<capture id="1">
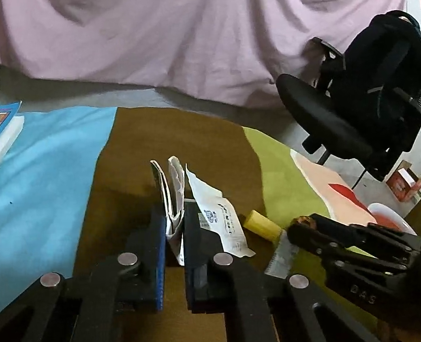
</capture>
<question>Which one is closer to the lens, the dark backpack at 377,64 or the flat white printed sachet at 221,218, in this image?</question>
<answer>The flat white printed sachet</answer>
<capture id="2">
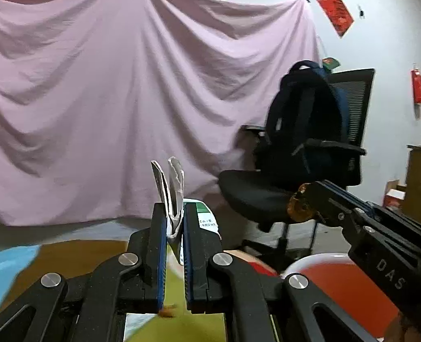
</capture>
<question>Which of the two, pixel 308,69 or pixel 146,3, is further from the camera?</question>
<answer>Pixel 146,3</answer>
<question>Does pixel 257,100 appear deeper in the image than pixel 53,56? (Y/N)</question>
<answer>Y</answer>
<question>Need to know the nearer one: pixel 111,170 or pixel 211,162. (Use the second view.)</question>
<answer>Pixel 111,170</answer>
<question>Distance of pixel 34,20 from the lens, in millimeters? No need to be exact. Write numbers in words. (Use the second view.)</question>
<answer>Six hundred ninety-one millimetres</answer>
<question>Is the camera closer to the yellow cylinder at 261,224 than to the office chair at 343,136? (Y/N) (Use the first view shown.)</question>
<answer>Y</answer>
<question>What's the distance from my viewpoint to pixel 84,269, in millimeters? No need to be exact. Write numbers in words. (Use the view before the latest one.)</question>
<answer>One hundred twelve millimetres</answer>
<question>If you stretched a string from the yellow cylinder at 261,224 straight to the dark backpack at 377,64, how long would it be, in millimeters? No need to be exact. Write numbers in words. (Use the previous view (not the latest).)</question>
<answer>Seven hundred sixty-two millimetres</answer>
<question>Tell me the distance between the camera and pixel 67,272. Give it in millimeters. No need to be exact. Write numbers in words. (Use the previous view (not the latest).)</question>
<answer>One hundred seven millimetres</answer>
